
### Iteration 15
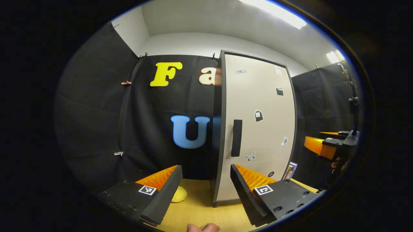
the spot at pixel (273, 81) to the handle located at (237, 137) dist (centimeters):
34.2
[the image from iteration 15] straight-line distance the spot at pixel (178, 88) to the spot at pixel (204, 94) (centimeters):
25.6
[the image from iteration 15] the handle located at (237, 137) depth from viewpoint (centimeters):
33.6

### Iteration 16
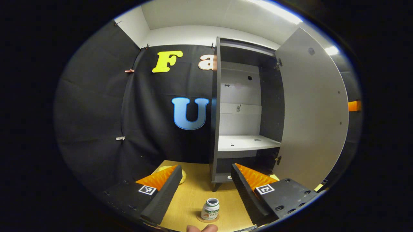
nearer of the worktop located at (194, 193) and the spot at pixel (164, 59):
worktop located at (194, 193)
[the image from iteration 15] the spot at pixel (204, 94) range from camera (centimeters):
92.9
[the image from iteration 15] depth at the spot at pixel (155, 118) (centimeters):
80.3
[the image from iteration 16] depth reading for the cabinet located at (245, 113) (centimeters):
66.0
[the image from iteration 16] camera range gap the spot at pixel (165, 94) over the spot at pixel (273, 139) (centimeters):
28.5
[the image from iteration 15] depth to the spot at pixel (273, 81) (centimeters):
38.0
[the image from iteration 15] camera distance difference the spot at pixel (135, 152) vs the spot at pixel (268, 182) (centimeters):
61.6
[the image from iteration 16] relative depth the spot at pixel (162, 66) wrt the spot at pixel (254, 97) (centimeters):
13.2
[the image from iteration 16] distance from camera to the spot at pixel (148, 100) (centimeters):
76.6
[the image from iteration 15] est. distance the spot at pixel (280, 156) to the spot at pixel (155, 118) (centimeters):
91.2
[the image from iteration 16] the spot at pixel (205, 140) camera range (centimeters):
78.5
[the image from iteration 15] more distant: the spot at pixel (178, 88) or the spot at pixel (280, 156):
spot at pixel (178, 88)
